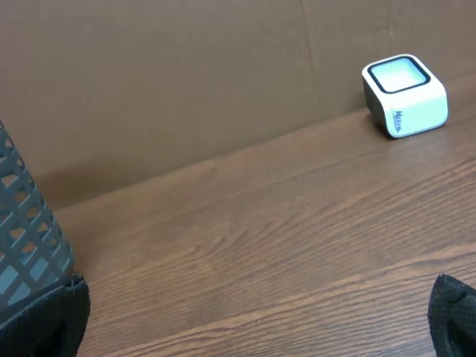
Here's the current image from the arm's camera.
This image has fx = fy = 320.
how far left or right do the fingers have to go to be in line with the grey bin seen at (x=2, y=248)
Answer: Left by 23.5 cm.
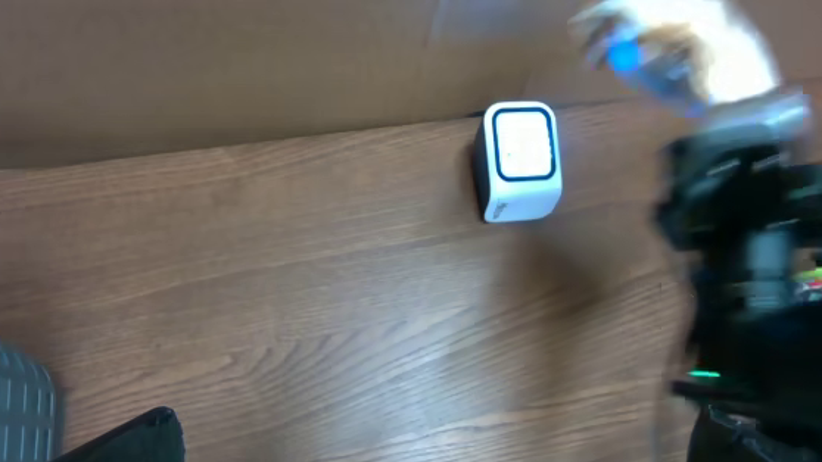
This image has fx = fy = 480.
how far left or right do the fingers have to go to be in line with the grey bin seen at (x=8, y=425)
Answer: Left by 31.8 cm.
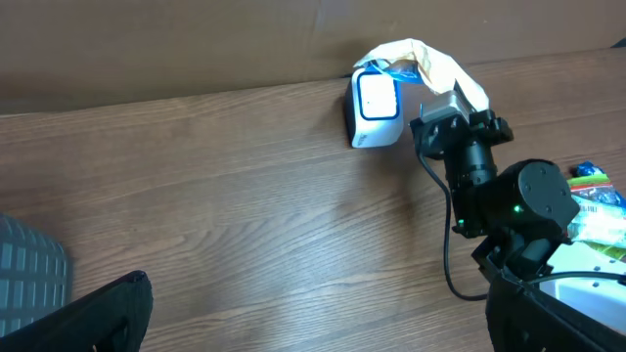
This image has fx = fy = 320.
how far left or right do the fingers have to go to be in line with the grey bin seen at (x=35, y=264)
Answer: Left by 32.0 cm.
